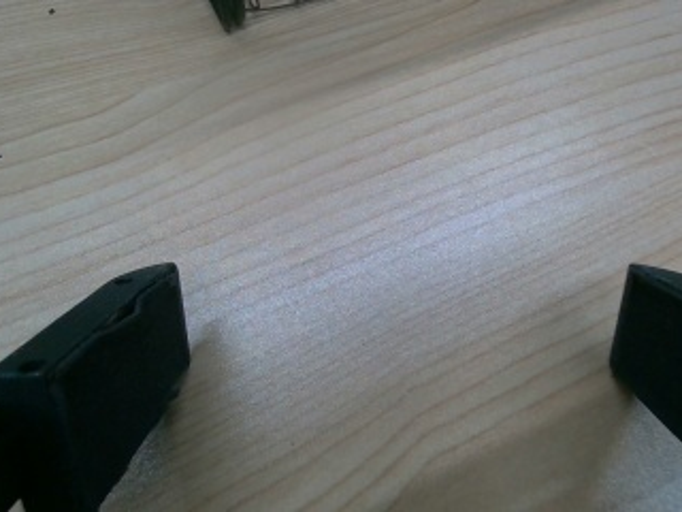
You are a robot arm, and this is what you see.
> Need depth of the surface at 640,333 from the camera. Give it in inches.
approx. 3.1 inches
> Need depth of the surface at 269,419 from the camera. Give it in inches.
approx. 3.7 inches
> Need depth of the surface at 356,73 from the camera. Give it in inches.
approx. 5.4 inches
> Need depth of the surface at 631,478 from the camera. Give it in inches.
approx. 3.4 inches
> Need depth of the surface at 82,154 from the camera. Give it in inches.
approx. 5.0 inches
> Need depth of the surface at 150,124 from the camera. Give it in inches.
approx. 5.1 inches
